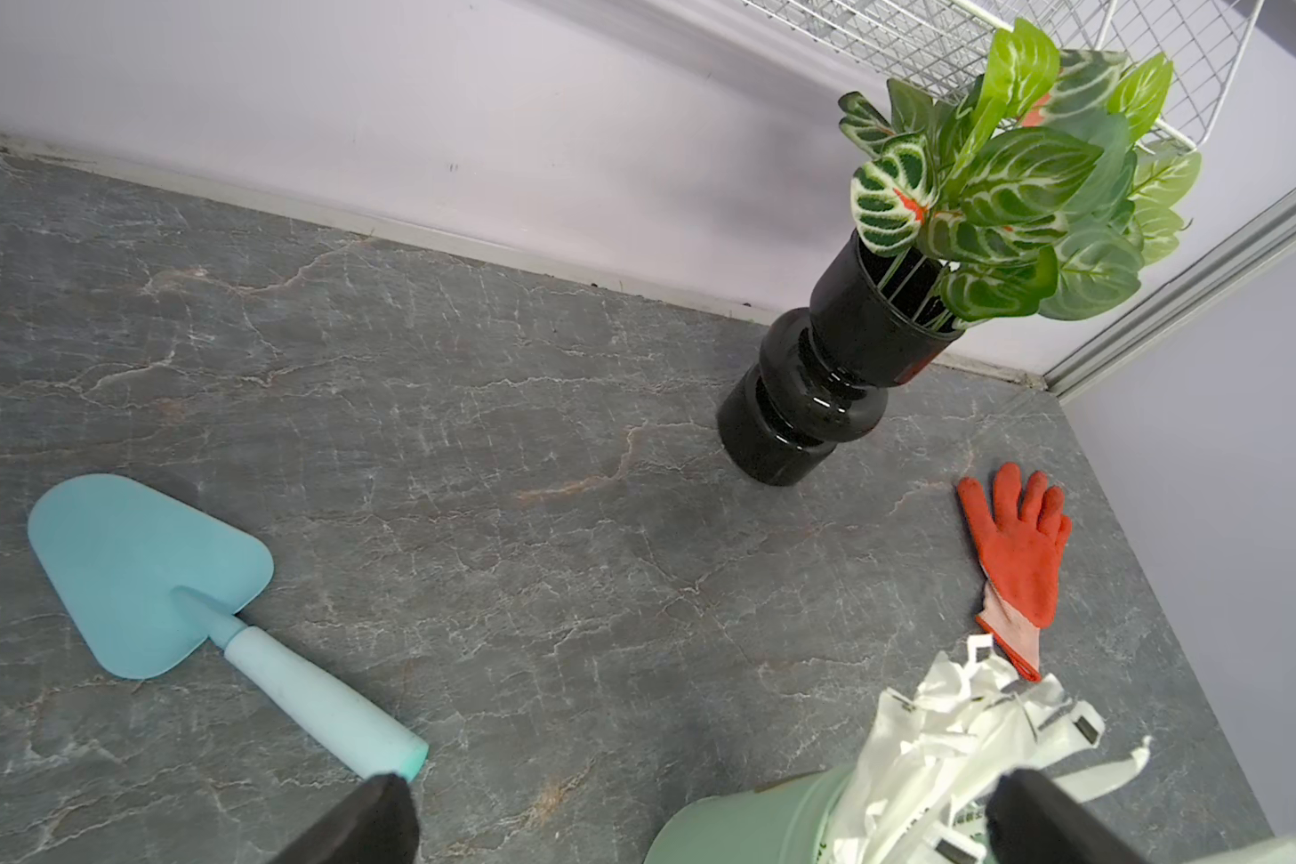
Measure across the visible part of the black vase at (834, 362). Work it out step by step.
Actual span: about 9.5 cm
Edge pixels: (781, 315), (885, 408)
Span in the image = sqrt((885 - 781)^2 + (408 - 315)^2) = 140 px
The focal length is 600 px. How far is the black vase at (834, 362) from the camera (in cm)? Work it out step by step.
Depth = focal length * actual span / span in the image = 600 * 9.5 / 140 = 40.7 cm
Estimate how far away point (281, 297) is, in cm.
38.3
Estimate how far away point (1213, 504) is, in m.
0.660
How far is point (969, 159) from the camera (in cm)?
27.0
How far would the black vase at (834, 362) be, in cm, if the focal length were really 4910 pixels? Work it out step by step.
Depth = focal length * actual span / span in the image = 4910 * 9.5 / 140 = 333.2 cm
